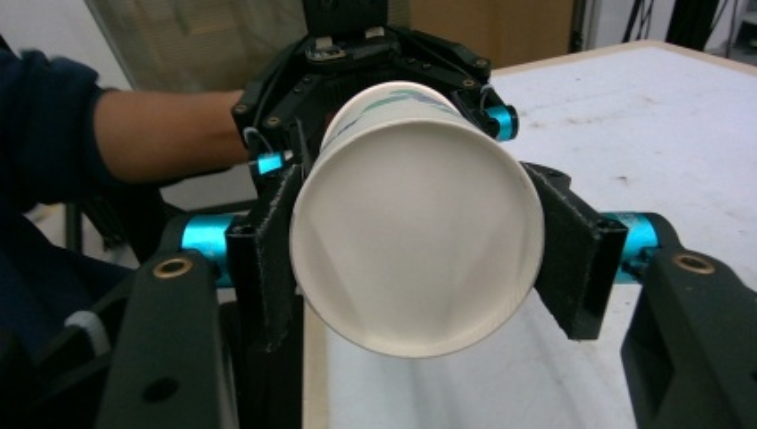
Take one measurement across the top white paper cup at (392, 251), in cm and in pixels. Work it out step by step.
Physical size ≈ 5.4 cm
Opposite edges: (330, 324), (489, 138)
Apparent size = sqrt((489 - 330)^2 + (324 - 138)^2) = 245 px
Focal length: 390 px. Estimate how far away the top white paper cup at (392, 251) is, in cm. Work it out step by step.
Depth = focal length * physical size / apparent size = 390 * 5.4 / 245 = 8.6 cm
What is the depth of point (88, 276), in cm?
33.9
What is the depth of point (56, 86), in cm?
31.7
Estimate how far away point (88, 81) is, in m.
0.330
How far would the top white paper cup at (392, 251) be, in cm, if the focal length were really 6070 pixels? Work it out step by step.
Depth = focal length * physical size / apparent size = 6070 * 5.4 / 245 = 133.8 cm
